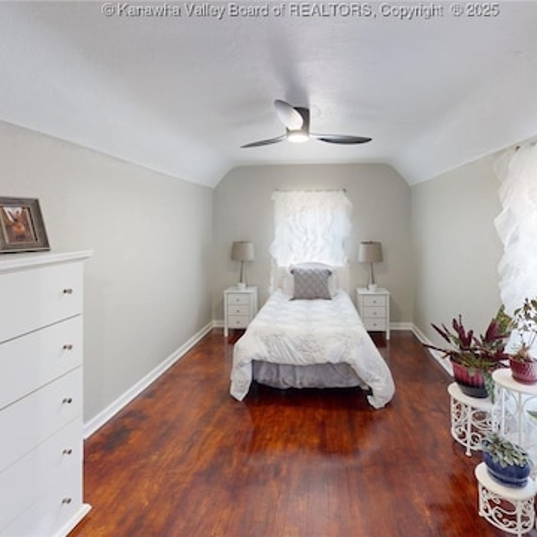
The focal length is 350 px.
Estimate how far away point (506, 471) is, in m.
1.535
